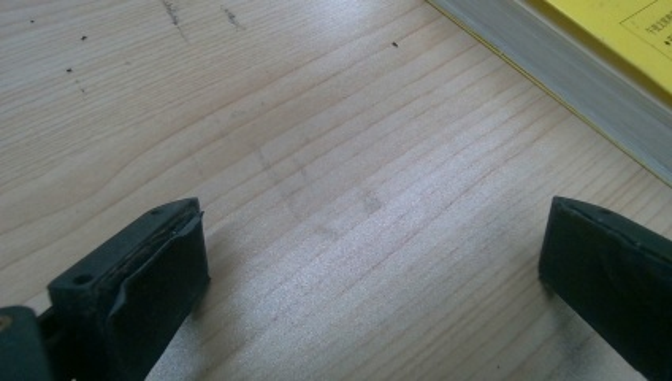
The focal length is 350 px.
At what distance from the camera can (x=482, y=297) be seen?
0.10 metres

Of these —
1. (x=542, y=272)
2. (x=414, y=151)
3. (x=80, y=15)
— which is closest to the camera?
(x=542, y=272)

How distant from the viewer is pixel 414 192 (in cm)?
10.9

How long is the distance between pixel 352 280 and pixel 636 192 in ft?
0.31

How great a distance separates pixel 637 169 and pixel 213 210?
0.453ft

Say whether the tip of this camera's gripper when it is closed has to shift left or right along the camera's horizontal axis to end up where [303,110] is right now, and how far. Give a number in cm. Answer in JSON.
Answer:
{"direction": "left", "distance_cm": 2.1}

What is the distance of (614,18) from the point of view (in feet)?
0.37

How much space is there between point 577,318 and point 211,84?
0.458 feet

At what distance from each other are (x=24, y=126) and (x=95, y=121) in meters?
0.03

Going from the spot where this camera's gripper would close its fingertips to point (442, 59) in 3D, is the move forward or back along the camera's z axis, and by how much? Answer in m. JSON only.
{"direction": "forward", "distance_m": 0.020}

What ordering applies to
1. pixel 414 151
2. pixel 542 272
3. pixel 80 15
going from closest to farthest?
1. pixel 542 272
2. pixel 414 151
3. pixel 80 15

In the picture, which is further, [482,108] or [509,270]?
[482,108]

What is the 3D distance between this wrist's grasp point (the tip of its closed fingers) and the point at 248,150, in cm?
4.5

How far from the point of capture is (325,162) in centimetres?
11.4

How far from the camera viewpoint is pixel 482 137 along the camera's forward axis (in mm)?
117

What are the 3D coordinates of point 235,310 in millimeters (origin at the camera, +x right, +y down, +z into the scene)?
(-28, 33, 94)

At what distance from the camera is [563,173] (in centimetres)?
11.1

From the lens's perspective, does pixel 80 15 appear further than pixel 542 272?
Yes

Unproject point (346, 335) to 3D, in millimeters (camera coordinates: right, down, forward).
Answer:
(3, 38, 91)

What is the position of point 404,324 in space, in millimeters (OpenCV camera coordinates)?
(18, 36, 92)

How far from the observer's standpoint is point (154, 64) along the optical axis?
0.13 m

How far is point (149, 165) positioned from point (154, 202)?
1.4 cm

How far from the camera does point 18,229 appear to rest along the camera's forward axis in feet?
0.34

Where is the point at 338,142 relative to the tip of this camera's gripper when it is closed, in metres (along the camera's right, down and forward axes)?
(-0.009, -0.024, 0.004)

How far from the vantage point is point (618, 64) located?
10.8 centimetres

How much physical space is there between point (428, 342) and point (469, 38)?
0.12 meters
